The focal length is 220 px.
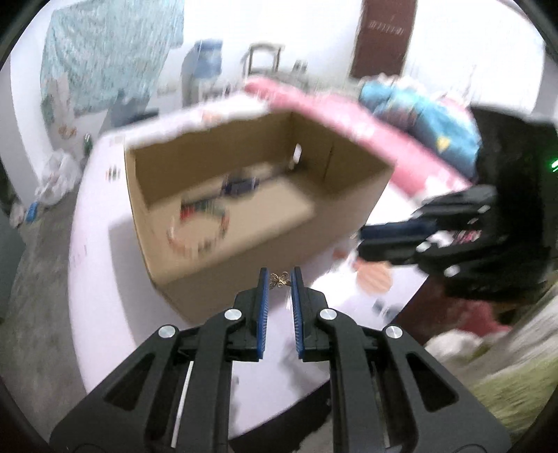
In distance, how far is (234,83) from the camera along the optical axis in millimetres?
1787

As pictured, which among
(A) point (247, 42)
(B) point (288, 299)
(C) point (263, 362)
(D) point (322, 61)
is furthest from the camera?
(D) point (322, 61)

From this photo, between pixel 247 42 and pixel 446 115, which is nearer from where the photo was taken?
pixel 446 115

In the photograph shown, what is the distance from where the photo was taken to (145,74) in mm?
1212

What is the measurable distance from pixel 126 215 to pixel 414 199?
52.7 centimetres

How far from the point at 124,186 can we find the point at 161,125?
299 millimetres

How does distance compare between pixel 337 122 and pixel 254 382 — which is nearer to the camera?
pixel 254 382

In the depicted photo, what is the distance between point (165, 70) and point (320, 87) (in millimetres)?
1517

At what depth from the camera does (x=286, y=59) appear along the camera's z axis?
1.876 m

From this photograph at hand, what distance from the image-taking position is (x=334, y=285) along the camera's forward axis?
0.835 feet

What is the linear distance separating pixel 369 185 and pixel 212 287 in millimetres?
184

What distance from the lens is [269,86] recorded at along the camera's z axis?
0.693m

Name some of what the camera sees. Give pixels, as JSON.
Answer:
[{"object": "small gold butterfly charm", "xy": [279, 279]}]

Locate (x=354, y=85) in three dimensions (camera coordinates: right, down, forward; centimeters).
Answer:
(37.0, -68.6, 87.3)

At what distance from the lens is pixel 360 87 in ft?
2.896

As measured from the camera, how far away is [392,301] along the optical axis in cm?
24.5

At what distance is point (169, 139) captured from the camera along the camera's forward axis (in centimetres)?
25.3

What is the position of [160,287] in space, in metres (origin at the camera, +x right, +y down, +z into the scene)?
(-0.077, 0.042, 0.118)
